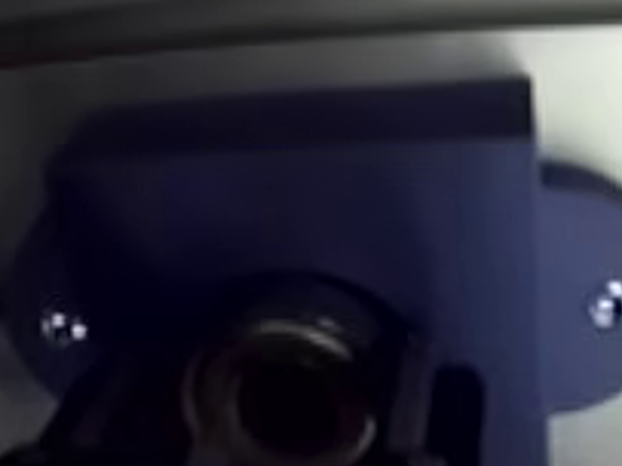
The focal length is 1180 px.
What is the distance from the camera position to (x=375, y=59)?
18.7 cm

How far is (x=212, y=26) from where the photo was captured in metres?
0.193

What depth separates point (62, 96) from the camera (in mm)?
198

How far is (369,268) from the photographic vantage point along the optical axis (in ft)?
0.579

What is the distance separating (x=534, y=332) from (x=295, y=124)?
0.048 m

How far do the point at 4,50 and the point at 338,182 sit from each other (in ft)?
0.228

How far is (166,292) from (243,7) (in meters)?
0.048

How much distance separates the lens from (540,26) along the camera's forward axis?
18.1 centimetres

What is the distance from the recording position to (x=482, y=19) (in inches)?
7.27

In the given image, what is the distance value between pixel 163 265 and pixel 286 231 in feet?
0.067

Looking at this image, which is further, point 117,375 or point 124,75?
point 124,75

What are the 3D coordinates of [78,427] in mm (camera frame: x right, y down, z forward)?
(-32, 26, 154)

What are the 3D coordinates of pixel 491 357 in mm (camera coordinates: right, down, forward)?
(28, 19, 180)

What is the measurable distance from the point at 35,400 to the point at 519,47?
0.118 meters

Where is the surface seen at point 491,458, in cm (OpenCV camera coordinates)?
(2.9, 3.7, 19.0)

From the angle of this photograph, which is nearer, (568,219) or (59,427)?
(59,427)

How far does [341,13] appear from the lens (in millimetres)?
188

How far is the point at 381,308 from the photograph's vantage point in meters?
0.178

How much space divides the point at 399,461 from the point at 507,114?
0.061m

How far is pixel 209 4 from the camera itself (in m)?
0.192
